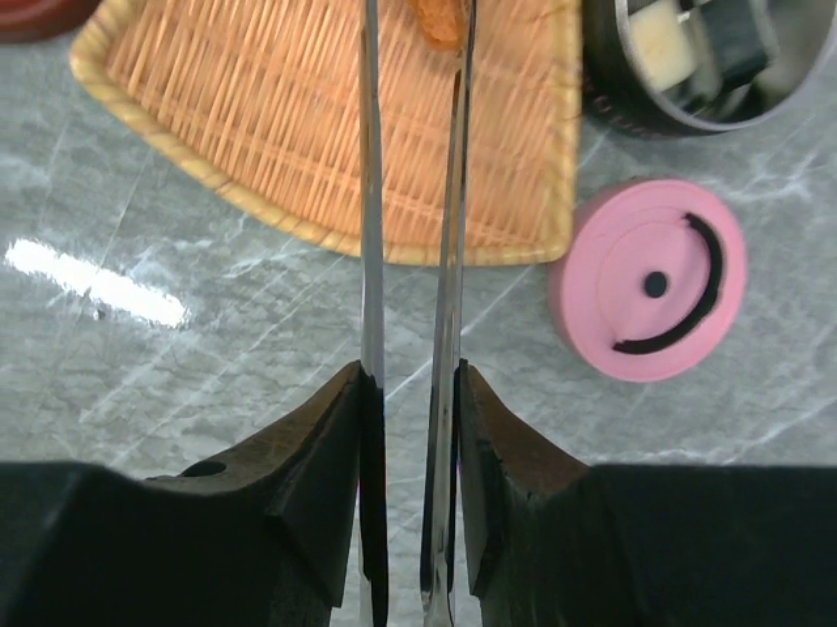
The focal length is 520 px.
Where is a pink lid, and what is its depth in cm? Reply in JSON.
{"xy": [646, 288], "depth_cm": 30.3}
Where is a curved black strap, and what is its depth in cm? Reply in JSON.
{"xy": [632, 346], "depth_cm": 29.8}
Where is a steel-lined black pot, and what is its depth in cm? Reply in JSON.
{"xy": [620, 97], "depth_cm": 24.5}
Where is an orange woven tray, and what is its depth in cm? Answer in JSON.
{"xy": [239, 88], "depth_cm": 23.9}
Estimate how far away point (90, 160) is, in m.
0.25
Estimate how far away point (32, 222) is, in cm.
24.7
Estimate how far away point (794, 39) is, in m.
0.25
